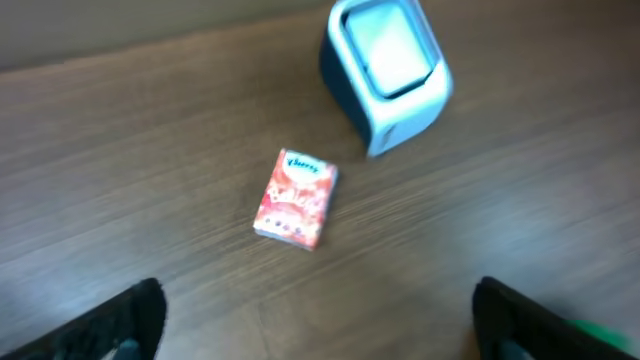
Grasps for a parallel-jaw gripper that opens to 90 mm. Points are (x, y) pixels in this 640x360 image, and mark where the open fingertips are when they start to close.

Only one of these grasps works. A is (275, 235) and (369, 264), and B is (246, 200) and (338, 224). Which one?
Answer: B

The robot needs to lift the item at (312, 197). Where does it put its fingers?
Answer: [[255, 189], [335, 215]]

